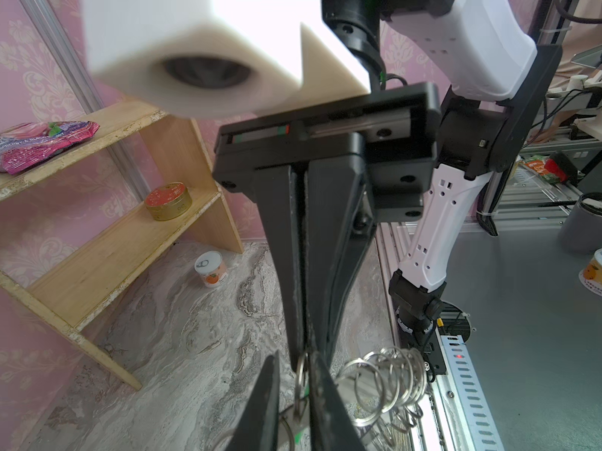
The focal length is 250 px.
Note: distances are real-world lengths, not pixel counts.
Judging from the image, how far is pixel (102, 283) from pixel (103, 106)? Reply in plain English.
Looks like 0.467 m.

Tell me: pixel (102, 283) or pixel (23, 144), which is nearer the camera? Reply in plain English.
Looks like pixel (23, 144).

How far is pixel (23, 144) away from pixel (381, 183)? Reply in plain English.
My estimate is 0.456 m.

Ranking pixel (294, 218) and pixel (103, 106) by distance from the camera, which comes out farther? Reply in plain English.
My answer is pixel (103, 106).

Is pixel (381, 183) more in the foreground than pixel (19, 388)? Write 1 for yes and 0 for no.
1

